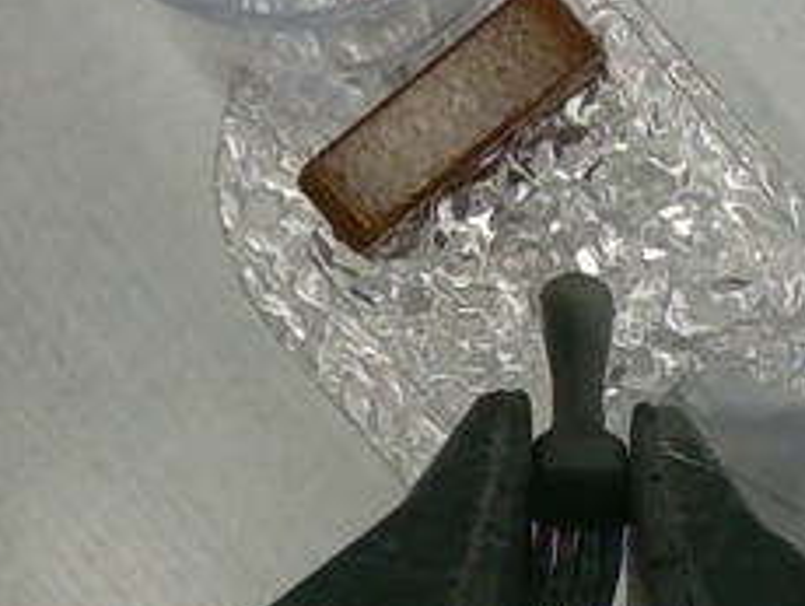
Width-wise, the brown block comes in at 0.020 metres.
Measured point to point, the brown block at pixel (453,113) and the toothbrush at pixel (579,341) are 0.118 metres apart.
The brown block lies at roughly 0.249 metres from the camera.
Between the toothbrush and the tray, the one closer to the camera is the toothbrush.
The length of the brown block is about 0.058 metres.
